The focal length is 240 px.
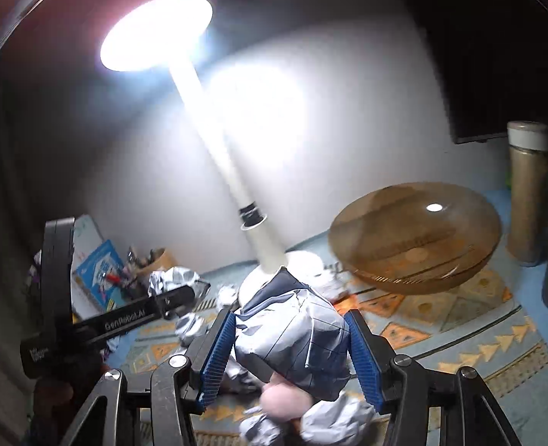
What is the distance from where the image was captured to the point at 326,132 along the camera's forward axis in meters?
0.394

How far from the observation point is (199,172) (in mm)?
445

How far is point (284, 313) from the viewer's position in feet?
0.342

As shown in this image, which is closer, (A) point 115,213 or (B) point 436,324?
(B) point 436,324

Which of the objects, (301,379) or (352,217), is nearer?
(301,379)

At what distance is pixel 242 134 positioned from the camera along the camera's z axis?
0.408 m

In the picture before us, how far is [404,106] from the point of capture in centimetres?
35.1

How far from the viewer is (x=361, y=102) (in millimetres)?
361

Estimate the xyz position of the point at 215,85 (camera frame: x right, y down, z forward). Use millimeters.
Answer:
(-107, -255, 371)

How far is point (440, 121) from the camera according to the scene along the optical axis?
1.138ft

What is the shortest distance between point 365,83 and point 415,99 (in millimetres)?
102

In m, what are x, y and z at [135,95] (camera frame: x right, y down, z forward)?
(-0.292, -0.278, 0.385)

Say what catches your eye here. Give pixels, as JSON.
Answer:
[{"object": "thermos", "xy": [528, 189]}]

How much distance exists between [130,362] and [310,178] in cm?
52.8

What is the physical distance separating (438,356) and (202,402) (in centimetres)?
24.9

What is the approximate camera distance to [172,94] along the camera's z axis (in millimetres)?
383

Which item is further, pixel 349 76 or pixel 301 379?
pixel 349 76

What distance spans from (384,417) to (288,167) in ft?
1.333
